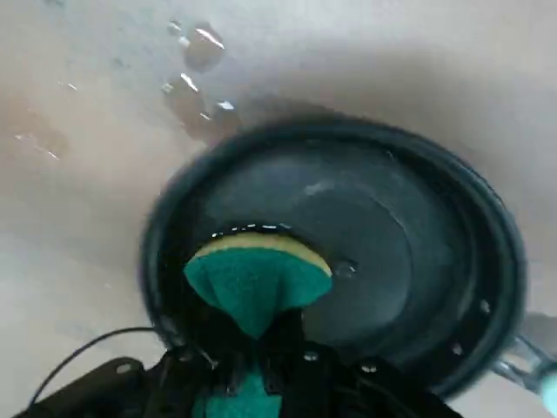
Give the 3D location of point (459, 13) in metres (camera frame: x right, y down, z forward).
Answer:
(0.063, -0.070, 0.117)

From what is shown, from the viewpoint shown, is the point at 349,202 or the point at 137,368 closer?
the point at 137,368

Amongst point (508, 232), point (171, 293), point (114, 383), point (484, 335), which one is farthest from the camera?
point (171, 293)

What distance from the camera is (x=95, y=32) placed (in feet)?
0.45

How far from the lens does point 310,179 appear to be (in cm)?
14.9

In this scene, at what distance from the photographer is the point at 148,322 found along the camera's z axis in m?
0.20

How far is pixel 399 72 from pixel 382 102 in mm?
12

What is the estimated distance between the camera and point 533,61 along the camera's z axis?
0.12 metres

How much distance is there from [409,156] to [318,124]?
0.118 feet

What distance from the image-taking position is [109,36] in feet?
0.45

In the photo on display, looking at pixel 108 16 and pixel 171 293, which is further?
pixel 171 293

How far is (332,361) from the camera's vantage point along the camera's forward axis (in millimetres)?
101

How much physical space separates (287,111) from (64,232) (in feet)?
0.46

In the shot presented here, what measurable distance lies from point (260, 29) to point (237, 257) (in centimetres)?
8.8

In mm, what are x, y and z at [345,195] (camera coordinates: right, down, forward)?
(28, -8, 150)

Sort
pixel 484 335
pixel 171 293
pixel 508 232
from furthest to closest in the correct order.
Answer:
pixel 171 293 > pixel 484 335 > pixel 508 232

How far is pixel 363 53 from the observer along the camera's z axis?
0.416 feet

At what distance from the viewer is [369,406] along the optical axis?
9.2cm

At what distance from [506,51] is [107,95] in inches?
6.33

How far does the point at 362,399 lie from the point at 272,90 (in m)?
0.11

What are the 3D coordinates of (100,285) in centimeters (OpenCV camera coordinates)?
(-10.7, 4.3, 19.8)

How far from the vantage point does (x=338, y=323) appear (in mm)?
181
